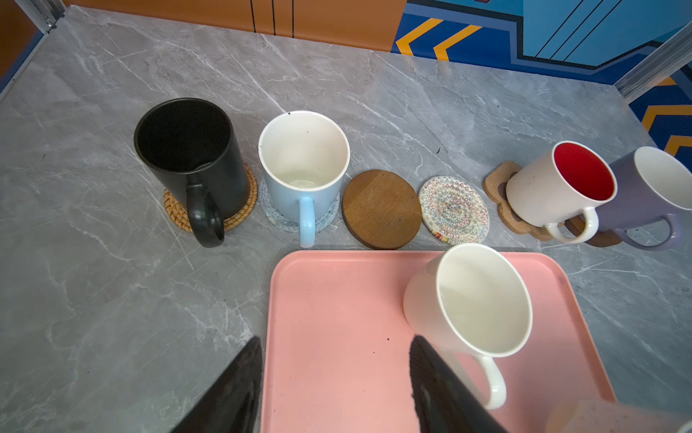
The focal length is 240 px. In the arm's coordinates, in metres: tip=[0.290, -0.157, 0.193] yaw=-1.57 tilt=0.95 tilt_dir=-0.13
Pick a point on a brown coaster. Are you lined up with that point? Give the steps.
Brown coaster: at (383, 217)
Going straight down, the gripper lands at: (305, 348)
Error right in the picture ≈ 0.094 m
Error up in the picture ≈ 0.141 m
Picture right, in the arm's axes = (cos(yaw), sin(yaw)) = (cos(-1.57), sin(-1.57)) = (0.001, -1.000)
Picture up, in the arm's axes = (-sin(yaw), cos(yaw)) = (1.000, 0.001)
Move = error right × picture right + error up × picture up = 0.094 × (0.001, -1.000) + 0.141 × (1.000, 0.001) = (0.141, -0.094) m
New position = tip + move = (0.290, -0.157) + (0.141, -0.094) = (0.431, -0.251) m
Distance to move = √(0.141² + (-0.094)²) = 0.169 m
Lined up (within 0.02 m)? 0.169 ≥ 0.02, so no
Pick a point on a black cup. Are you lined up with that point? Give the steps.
Black cup: at (186, 145)
Going straight down, the gripper lands at: (305, 348)
Error right in the picture ≈ -0.141 m
Error up in the picture ≈ 0.186 m
Picture right, in the arm's axes = (cos(yaw), sin(yaw)) = (cos(-1.57), sin(-1.57)) = (0.001, -1.000)
Picture up, in the arm's axes = (-sin(yaw), cos(yaw)) = (1.000, 0.001)
Move = error right × picture right + error up × picture up = -0.141 × (0.001, -1.000) + 0.186 × (1.000, 0.001) = (0.186, 0.141) m
New position = tip + move = (0.290, -0.157) + (0.186, 0.141) = (0.476, -0.016) m
Distance to move = √(0.186² + 0.141²) = 0.233 m
Lined up (within 0.02 m)? 0.233 ≥ 0.02, so no
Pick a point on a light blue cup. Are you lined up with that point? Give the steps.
Light blue cup: at (304, 143)
Going straight down, the gripper lands at: (305, 348)
Error right in the picture ≈ -0.015 m
Error up in the picture ≈ 0.186 m
Picture right, in the arm's axes = (cos(yaw), sin(yaw)) = (cos(-1.57), sin(-1.57)) = (0.001, -1.000)
Picture up, in the arm's axes = (-sin(yaw), cos(yaw)) = (1.000, 0.001)
Move = error right × picture right + error up × picture up = -0.015 × (0.001, -1.000) + 0.186 × (1.000, 0.001) = (0.186, 0.015) m
New position = tip + move = (0.290, -0.157) + (0.186, 0.015) = (0.476, -0.142) m
Distance to move = √(0.186² + 0.015²) = 0.187 m
Lined up (within 0.02 m)? 0.187 ≥ 0.02, so no
